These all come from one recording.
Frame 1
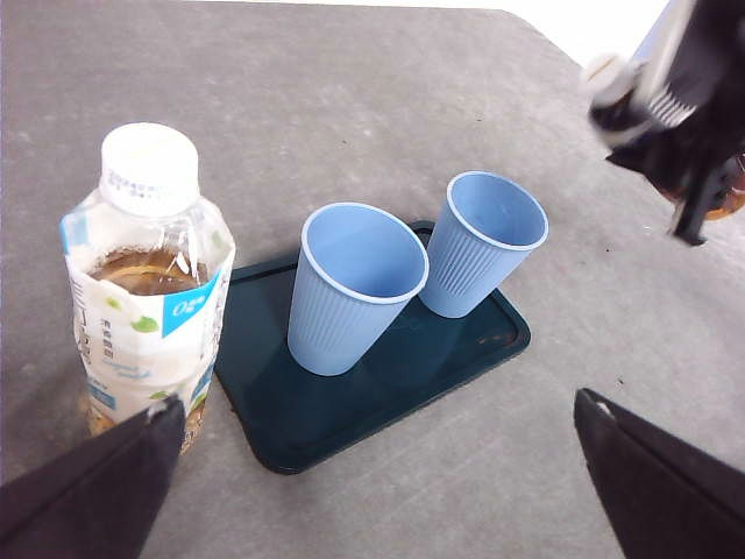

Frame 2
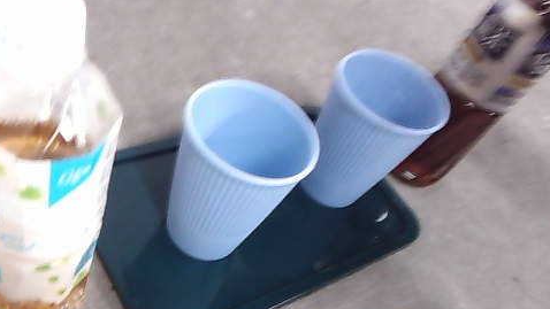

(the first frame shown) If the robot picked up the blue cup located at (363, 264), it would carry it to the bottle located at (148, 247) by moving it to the left in the frame.
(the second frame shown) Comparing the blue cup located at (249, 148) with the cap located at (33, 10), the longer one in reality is the blue cup.
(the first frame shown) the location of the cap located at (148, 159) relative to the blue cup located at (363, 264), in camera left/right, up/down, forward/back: 6 cm to the left, 3 cm up and 21 cm back
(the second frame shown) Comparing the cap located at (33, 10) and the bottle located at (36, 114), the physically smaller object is the cap.
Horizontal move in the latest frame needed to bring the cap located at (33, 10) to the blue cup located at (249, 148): right.
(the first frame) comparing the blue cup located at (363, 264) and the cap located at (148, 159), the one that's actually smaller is the cap.
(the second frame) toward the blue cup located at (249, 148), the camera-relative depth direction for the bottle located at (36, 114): farther
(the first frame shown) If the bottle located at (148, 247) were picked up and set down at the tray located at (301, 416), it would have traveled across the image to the right.
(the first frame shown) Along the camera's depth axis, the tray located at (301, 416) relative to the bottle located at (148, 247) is farther.
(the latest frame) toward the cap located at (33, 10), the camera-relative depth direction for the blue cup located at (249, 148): closer
